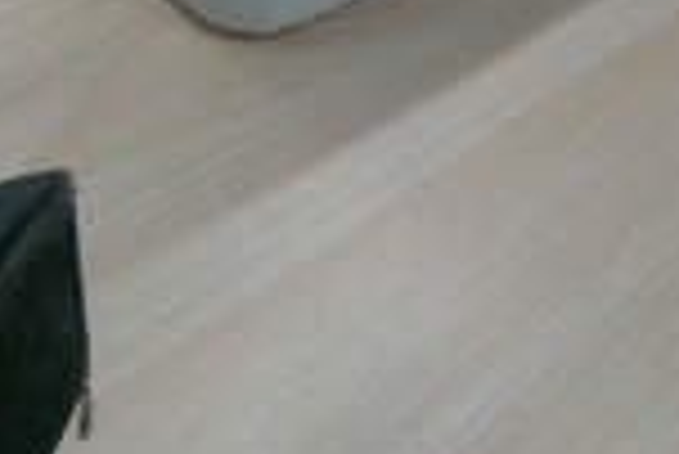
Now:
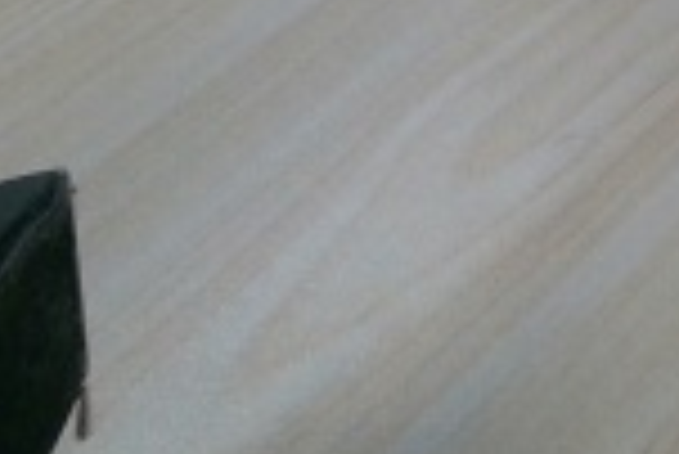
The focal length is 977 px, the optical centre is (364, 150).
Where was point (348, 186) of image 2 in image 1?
out of view
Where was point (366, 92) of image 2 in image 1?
out of view
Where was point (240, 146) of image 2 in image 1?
out of view
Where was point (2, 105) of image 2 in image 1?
out of view
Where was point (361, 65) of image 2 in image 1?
out of view
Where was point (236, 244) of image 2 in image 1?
out of view
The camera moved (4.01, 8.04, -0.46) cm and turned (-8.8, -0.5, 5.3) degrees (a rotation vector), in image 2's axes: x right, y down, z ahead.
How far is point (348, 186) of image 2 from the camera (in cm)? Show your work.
In image 1: out of view, so can't triangulate
Depth: about 15.7 cm
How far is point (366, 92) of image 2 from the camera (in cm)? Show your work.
In image 1: out of view, so can't triangulate
Depth: about 16.8 cm
